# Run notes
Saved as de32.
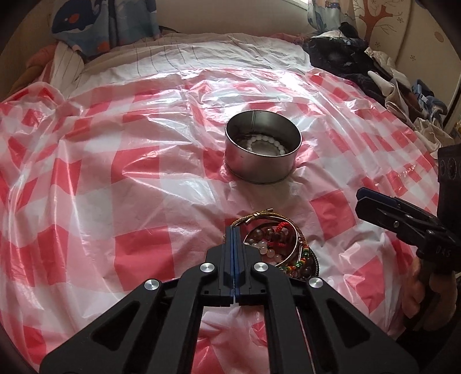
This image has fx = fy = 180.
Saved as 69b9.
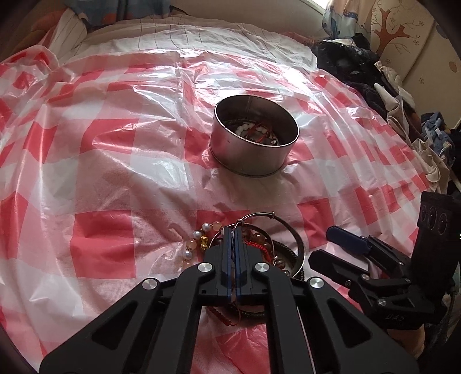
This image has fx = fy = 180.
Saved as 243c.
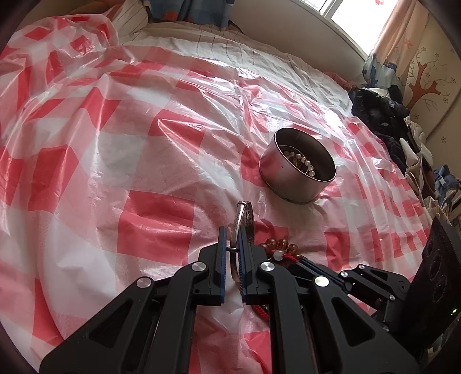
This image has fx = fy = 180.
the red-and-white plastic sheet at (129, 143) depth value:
0.144 m.
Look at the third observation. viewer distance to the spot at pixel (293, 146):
0.250 m.
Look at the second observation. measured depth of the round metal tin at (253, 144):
0.157 m.
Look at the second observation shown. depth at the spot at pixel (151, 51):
0.273 m.
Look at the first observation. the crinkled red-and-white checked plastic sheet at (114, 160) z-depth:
0.170 m.
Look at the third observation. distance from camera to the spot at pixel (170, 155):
0.147 m.
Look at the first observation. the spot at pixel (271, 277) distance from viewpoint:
0.069 m.
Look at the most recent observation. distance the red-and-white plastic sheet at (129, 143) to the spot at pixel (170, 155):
0.044 m.
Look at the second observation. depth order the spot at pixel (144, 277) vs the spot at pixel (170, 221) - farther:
The spot at pixel (170, 221).
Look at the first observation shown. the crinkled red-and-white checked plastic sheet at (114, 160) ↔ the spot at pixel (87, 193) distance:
0.050 m.
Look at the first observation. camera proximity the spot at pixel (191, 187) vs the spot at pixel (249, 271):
The spot at pixel (249, 271).
